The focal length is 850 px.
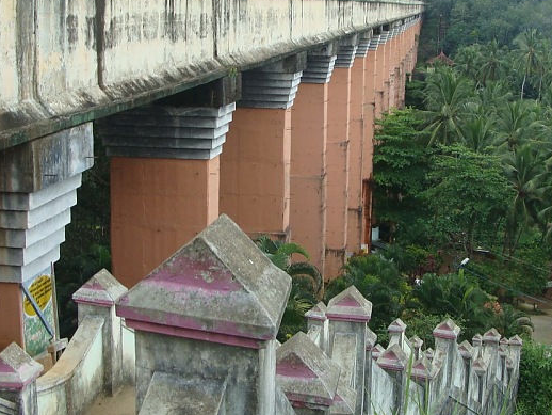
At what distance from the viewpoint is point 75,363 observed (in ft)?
22.1

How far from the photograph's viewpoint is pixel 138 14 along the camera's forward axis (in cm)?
920

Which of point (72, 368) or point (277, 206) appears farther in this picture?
point (277, 206)

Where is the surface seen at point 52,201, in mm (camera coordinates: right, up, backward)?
(-2113, 62, -8111)

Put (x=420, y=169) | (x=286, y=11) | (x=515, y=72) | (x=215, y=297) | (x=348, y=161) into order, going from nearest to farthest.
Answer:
1. (x=215, y=297)
2. (x=286, y=11)
3. (x=348, y=161)
4. (x=420, y=169)
5. (x=515, y=72)

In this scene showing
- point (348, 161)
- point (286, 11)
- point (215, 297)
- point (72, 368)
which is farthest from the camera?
point (348, 161)

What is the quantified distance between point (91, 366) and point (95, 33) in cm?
324

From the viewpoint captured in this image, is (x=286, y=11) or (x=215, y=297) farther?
(x=286, y=11)

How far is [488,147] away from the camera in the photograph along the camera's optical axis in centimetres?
3137

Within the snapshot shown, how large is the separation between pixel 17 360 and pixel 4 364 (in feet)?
0.31

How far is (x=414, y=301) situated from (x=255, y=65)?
30.7 ft

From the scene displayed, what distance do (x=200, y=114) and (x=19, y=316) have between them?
5.07m

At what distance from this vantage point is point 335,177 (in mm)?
25528

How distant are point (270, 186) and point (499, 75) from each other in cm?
4457

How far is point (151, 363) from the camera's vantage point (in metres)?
3.50

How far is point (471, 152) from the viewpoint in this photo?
29.9 meters

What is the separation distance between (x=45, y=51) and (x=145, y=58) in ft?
7.53

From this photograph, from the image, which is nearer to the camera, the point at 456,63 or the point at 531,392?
the point at 531,392

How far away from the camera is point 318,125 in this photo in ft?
69.3

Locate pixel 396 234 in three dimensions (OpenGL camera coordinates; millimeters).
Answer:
(4693, -1029, -33122)

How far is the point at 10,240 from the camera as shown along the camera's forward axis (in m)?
7.68

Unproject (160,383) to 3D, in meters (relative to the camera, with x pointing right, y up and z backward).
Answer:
(-0.46, -0.71, -3.47)

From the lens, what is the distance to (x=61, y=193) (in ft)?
27.0
